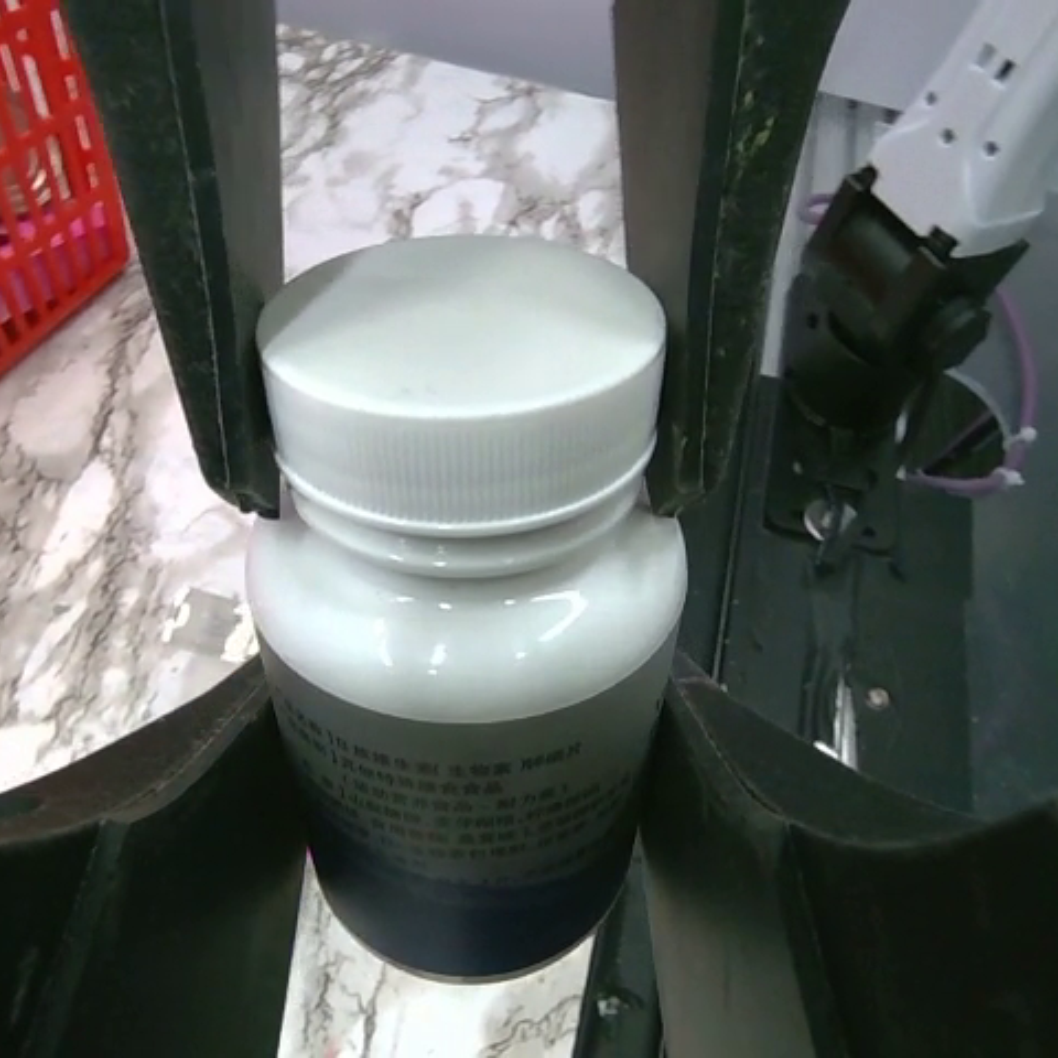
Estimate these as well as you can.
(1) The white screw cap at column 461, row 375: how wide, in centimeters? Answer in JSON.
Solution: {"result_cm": 3.4}
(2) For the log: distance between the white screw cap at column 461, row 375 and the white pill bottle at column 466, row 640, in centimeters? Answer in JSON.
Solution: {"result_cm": 2.4}
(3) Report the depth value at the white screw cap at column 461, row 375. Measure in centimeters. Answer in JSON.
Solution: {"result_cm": 7.0}
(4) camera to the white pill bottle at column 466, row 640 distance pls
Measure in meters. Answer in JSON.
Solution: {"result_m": 0.079}
